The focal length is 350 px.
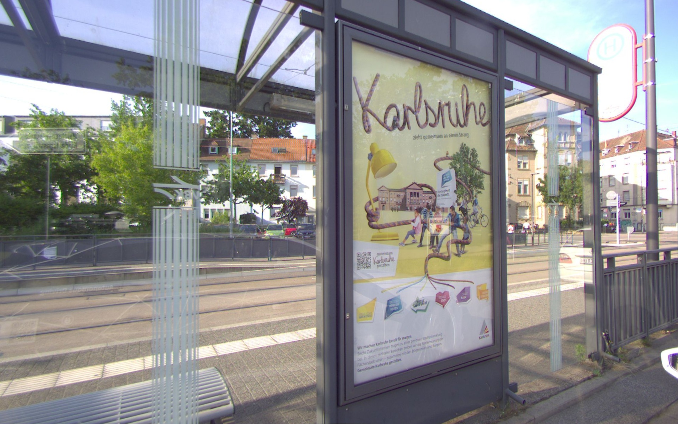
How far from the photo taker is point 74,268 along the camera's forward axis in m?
9.08

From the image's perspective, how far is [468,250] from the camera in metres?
2.27

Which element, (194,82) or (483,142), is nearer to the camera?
(194,82)

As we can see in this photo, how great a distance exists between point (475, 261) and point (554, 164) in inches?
420

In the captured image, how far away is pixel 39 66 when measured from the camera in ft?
8.20

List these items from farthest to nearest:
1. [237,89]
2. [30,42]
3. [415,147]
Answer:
1. [415,147]
2. [237,89]
3. [30,42]

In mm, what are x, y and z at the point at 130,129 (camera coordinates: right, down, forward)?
(-796, -308, 1308)

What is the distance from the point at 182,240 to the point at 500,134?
11.9 meters

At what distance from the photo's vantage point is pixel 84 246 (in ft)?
35.3

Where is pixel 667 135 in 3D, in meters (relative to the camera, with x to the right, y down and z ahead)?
(61.11, -14.29, 65.17)

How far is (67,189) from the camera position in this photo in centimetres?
2452

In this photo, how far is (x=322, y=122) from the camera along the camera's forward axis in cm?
159

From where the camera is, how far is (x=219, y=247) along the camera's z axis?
1284 centimetres

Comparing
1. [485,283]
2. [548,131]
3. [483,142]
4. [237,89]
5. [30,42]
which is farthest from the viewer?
[485,283]

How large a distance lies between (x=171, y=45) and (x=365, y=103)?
3.02 ft

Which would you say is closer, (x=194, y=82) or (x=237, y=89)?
(x=194, y=82)

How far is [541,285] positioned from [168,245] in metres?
11.1

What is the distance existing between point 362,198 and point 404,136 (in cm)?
53

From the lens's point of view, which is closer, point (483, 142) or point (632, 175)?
point (483, 142)

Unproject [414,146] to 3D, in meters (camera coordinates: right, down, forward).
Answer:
(0.43, -0.39, 2.07)

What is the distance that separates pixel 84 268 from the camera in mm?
8870

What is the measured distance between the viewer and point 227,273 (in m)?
10.1

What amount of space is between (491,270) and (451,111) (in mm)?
9786
